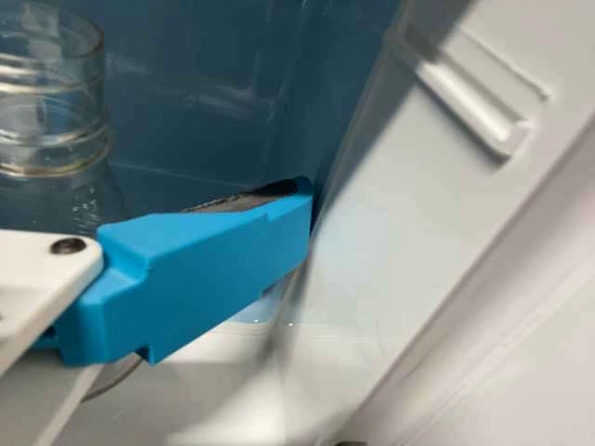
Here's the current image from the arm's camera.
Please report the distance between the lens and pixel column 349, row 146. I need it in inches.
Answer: 5.8in.
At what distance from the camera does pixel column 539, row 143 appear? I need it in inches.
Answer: 2.9in.
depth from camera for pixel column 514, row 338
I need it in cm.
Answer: 8.9cm.
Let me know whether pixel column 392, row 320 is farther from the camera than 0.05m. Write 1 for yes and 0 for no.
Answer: 1
